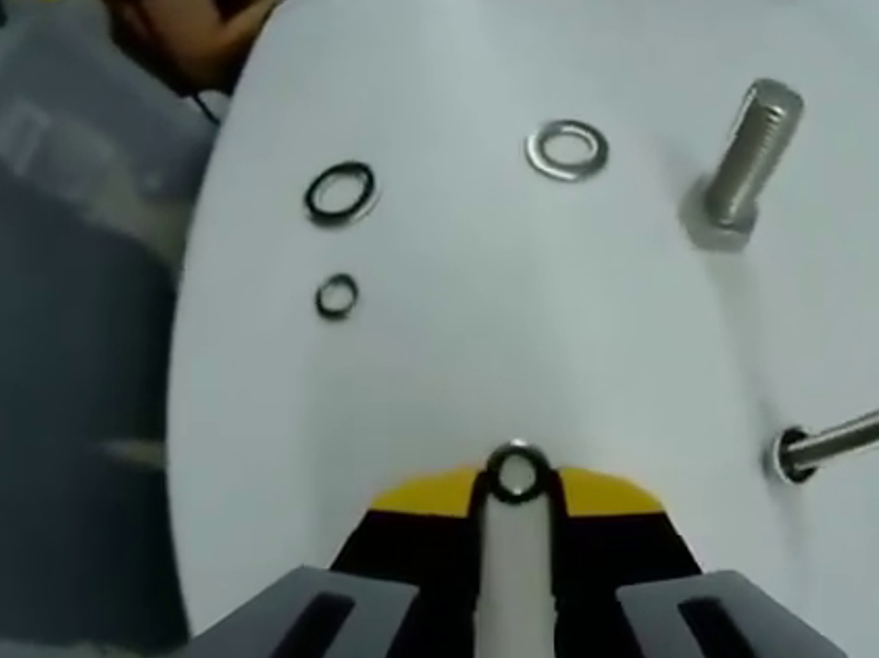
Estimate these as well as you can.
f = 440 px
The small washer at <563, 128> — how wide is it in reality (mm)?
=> 36 millimetres
